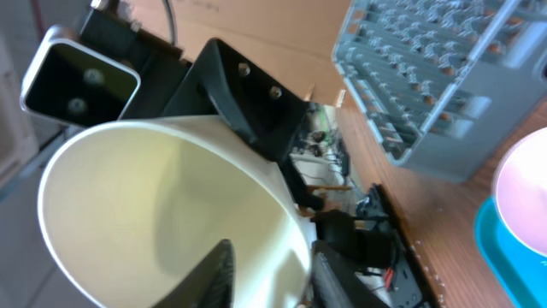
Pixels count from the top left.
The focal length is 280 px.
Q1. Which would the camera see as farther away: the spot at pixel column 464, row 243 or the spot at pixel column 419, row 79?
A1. Between the spot at pixel column 419, row 79 and the spot at pixel column 464, row 243, the one that lies farther from the camera is the spot at pixel column 419, row 79.

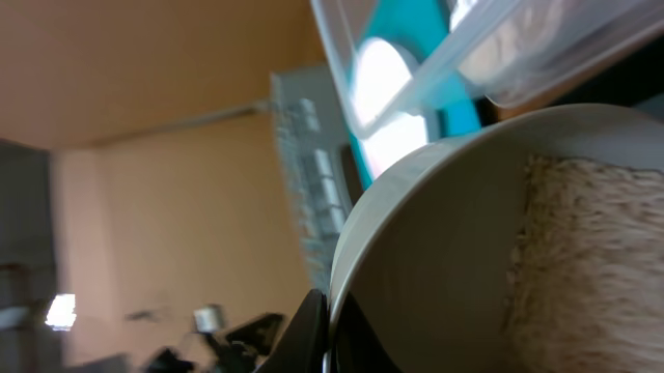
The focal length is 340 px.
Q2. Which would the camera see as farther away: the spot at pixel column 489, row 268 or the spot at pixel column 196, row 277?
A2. Between the spot at pixel column 196, row 277 and the spot at pixel column 489, row 268, the one that lies farther from the camera is the spot at pixel column 196, row 277.

